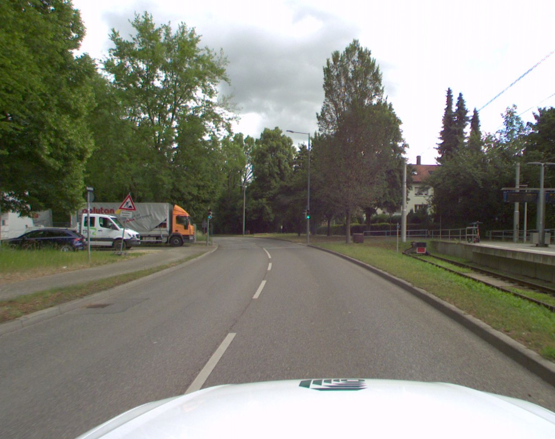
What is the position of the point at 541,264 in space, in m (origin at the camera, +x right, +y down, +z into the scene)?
(10.32, 1.72, 14.47)

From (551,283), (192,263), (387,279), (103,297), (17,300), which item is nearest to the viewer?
(17,300)

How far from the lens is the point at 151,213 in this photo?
33.7 m

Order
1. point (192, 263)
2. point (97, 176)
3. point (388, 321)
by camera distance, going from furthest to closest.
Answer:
point (97, 176) → point (192, 263) → point (388, 321)

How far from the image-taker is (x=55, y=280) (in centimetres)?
1194

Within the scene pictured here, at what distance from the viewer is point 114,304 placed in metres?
8.94

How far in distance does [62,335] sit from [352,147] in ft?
78.4

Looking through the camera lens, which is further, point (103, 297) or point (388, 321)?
point (103, 297)

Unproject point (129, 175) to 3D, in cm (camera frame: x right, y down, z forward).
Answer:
(-1089, -325, 3196)

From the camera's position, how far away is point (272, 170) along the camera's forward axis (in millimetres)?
76563

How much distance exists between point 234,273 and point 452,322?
9146 mm

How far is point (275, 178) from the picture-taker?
77349 mm

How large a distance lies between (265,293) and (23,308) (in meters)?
4.59

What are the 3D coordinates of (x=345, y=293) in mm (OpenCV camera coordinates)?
(1604, 1698, 9119)

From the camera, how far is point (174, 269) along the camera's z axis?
15703mm

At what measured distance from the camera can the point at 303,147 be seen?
51348 mm

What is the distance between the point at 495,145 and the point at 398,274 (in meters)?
33.5

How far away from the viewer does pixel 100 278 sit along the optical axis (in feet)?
40.9

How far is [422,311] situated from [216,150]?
3387 centimetres

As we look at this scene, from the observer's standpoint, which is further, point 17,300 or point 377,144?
point 377,144

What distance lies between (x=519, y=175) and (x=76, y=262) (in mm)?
31798

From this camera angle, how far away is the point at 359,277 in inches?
472
